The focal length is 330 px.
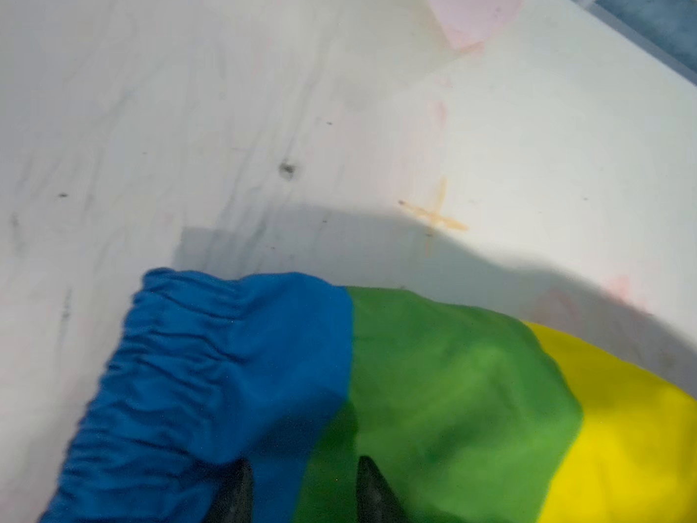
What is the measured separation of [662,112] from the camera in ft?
0.64

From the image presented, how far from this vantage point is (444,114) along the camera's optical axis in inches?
5.87

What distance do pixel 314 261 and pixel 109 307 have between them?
71 mm

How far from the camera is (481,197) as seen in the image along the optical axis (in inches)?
6.00

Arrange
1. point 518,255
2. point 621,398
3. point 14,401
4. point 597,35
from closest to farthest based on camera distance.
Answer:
1. point 14,401
2. point 621,398
3. point 518,255
4. point 597,35

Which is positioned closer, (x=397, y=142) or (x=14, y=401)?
(x=14, y=401)

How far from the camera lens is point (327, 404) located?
102 mm

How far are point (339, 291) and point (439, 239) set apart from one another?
0.05 m

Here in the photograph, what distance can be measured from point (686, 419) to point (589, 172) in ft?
0.33

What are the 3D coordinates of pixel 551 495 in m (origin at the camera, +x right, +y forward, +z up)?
(0.069, 0.121, -0.075)

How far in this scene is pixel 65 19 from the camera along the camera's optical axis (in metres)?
0.10

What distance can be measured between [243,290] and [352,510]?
7.2cm

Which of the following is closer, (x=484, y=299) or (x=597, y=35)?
(x=484, y=299)

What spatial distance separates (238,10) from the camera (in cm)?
12.2

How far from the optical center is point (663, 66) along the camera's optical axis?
0.20 meters

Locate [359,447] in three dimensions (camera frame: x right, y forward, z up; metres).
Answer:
(0.003, 0.103, -0.054)

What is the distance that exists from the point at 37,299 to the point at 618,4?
271mm

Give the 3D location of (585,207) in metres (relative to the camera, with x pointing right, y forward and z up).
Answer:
(0.109, 0.172, 0.023)

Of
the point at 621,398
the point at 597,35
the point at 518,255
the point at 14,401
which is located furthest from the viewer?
the point at 597,35

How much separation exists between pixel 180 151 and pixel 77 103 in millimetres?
35

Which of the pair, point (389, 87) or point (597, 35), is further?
point (597, 35)

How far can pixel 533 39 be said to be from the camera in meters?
0.17

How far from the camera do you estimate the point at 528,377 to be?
0.12m
